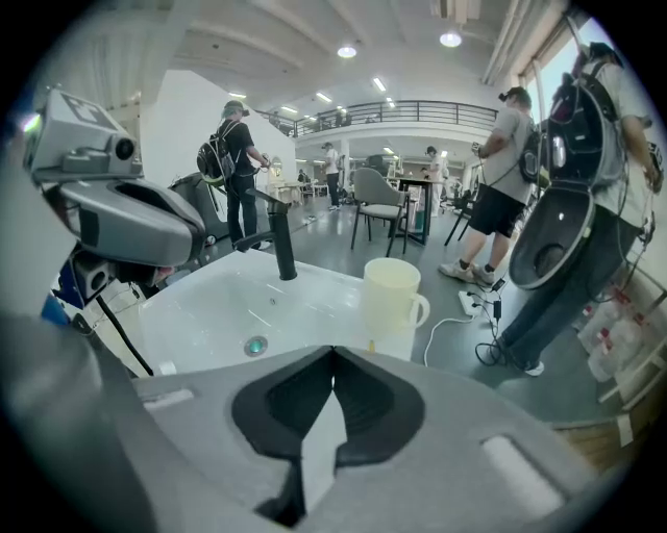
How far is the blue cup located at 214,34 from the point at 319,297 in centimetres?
There isn't a blue cup in this view.
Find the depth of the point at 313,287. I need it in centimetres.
It's roughly 34.9 cm from the lens.
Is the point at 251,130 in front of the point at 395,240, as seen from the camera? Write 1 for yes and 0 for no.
0
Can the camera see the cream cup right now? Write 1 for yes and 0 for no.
1
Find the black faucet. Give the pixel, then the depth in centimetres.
278,246, 32.8 cm
